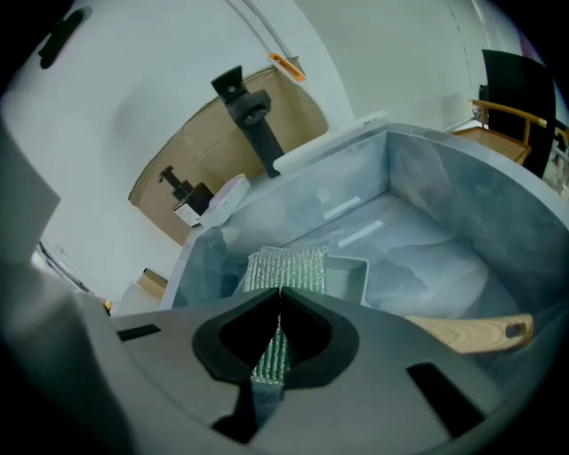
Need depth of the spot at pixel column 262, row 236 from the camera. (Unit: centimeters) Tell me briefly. The spot at pixel column 262, row 236 appears at a camera distance of 26.8 cm.
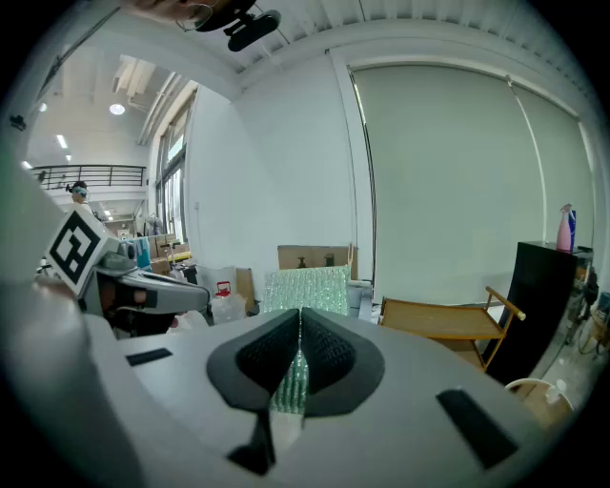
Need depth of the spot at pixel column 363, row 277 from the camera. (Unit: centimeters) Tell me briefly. The spot at pixel column 363, row 277 appears at a camera distance of 86.6 cm.
